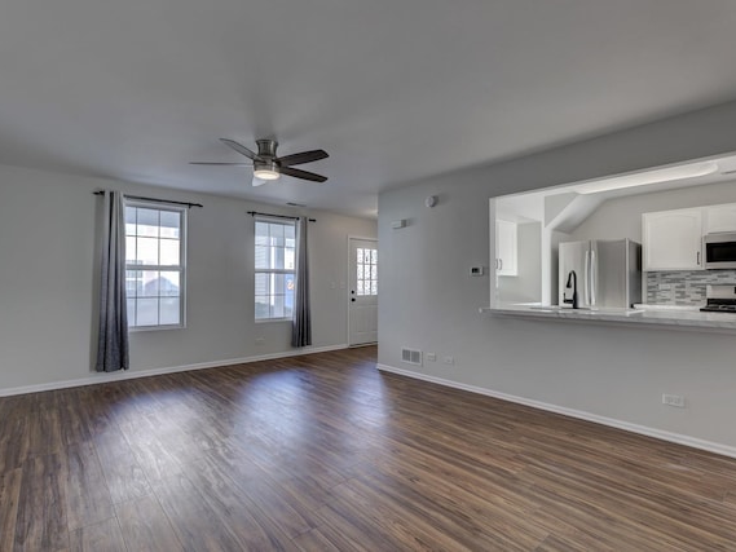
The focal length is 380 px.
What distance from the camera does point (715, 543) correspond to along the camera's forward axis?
1.91 m

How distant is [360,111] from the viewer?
2.97m

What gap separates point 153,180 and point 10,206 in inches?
59.2

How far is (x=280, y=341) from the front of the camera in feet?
21.4

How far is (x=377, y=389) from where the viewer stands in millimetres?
4563

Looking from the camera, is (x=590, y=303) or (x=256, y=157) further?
(x=590, y=303)

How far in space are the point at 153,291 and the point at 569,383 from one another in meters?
5.25

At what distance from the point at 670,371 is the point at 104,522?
4.06 metres

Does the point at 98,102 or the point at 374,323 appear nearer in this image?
the point at 98,102

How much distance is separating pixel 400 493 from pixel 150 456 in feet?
6.08

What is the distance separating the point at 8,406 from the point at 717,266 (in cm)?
803

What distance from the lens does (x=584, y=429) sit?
338 cm

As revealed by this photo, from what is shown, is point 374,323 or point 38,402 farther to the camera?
point 374,323

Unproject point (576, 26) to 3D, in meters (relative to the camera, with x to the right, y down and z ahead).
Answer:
(1.07, -1.28, 2.00)

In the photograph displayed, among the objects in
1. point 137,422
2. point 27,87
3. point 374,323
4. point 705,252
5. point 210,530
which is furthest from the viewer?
point 374,323

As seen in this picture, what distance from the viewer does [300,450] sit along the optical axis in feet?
9.51

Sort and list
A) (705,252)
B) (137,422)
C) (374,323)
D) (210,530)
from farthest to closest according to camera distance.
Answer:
(374,323) > (705,252) > (137,422) > (210,530)

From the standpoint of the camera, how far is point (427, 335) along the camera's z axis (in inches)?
198

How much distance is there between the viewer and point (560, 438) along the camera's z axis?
125 inches

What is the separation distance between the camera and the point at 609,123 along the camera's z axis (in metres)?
3.22

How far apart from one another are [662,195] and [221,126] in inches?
226

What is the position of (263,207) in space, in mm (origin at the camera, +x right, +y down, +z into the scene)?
(-1749, -1140, 6343)

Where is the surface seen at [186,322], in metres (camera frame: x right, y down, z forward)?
(-2.65, 0.68, 5.53)
